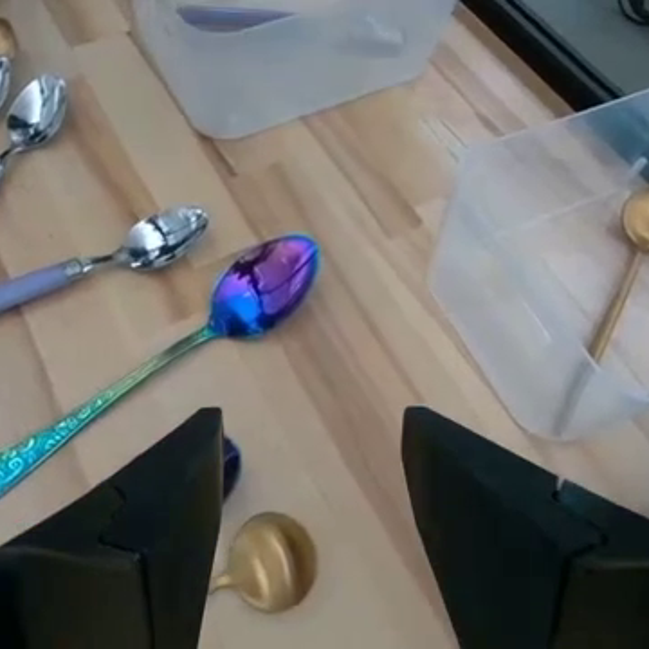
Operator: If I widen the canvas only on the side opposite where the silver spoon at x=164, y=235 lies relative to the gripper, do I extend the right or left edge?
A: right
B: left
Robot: A
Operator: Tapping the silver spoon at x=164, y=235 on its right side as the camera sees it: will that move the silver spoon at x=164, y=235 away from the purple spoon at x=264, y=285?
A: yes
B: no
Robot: A
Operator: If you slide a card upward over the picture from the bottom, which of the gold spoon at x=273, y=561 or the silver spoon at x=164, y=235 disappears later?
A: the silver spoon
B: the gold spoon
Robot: A
